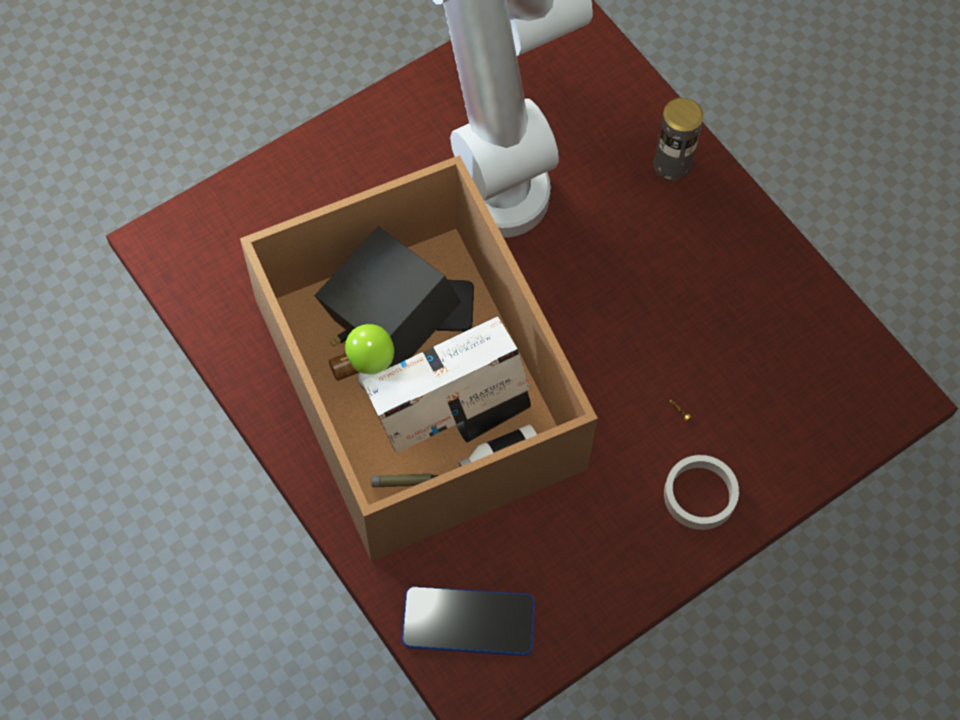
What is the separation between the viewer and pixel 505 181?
2.088 metres

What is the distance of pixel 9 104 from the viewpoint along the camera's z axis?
315.2 cm

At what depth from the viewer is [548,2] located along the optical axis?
2.043m

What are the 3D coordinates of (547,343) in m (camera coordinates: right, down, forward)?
(0.082, -0.020, 1.958)

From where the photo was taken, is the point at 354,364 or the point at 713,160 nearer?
the point at 354,364

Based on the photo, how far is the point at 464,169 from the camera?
205.1 centimetres

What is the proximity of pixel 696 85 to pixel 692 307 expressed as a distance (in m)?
1.139

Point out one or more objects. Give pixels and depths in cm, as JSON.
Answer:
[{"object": "box", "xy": [447, 384], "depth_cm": 193.9}]

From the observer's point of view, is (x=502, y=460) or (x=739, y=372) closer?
(x=502, y=460)

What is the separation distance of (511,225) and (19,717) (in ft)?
3.964

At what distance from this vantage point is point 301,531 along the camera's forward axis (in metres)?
2.790

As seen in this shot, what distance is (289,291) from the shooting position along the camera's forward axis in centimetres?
215.6

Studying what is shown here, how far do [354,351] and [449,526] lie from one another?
25.8 centimetres

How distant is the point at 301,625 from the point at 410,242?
0.837m

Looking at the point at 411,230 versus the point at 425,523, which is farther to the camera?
the point at 411,230

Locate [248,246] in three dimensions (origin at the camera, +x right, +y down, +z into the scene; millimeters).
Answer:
(-288, -141, 2001)

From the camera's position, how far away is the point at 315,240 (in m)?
2.069

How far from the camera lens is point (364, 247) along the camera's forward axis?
206.9 centimetres
